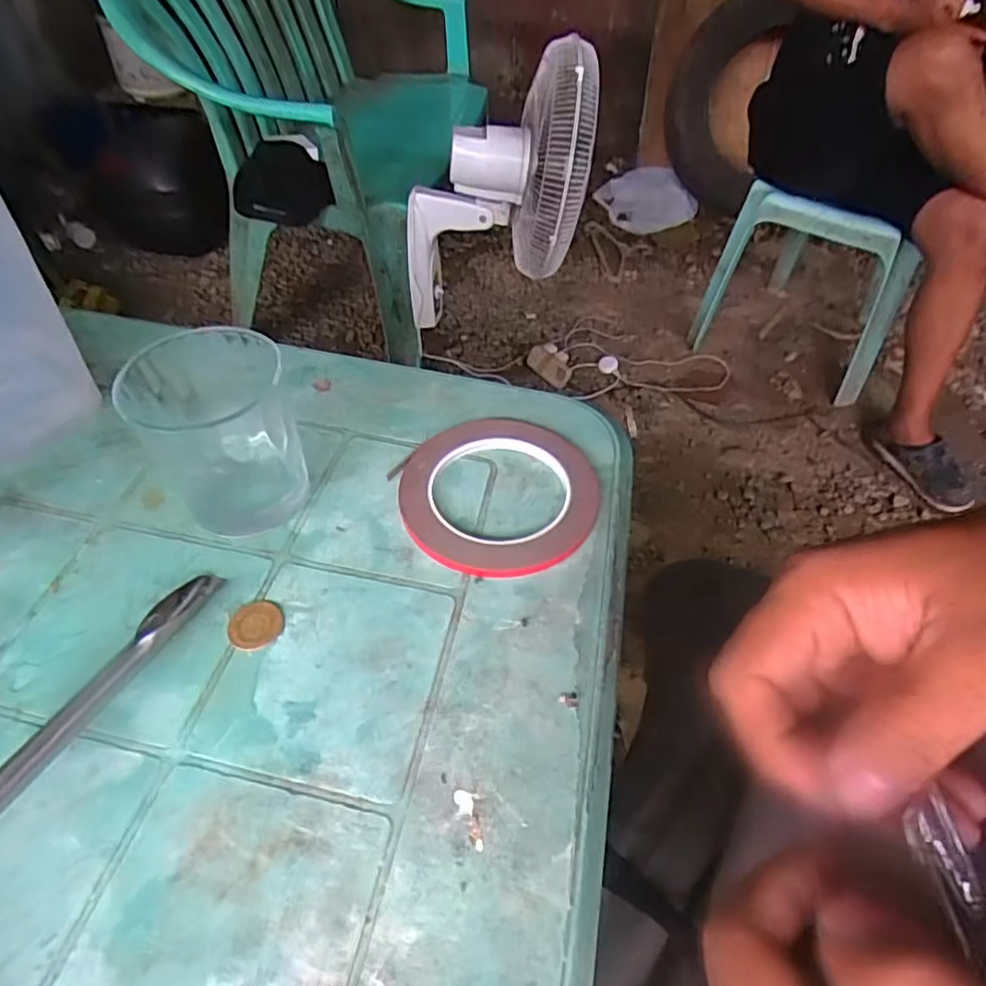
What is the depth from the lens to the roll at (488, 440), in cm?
37.2
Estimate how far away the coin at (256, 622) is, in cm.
31.7
